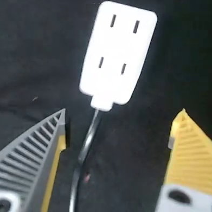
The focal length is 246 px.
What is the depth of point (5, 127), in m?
0.169
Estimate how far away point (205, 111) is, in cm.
14.6
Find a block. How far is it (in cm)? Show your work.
Pixel: (117, 54)
Opposite edges: (101, 109), (130, 6)
Span in pixels = √((130 − 101)² + (109 − 6)²) = 107 px
Actual span ≈ 5.6 cm
Distance = focal length × actual span / span in pixels = 246 × 5.6 / 107 = 12.9 cm
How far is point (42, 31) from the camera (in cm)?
15.7
